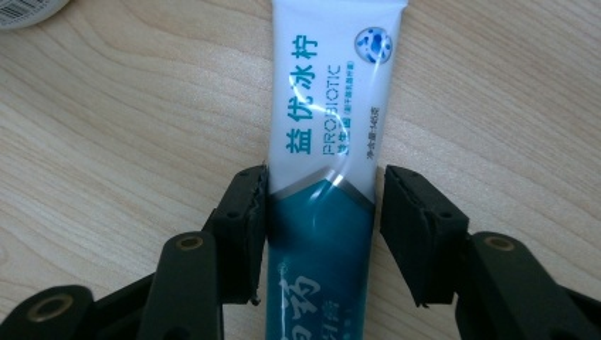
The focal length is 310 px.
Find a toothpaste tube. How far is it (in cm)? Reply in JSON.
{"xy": [335, 34], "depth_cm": 9.7}
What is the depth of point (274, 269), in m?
0.082
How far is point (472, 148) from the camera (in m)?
0.111
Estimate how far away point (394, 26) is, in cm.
9.8
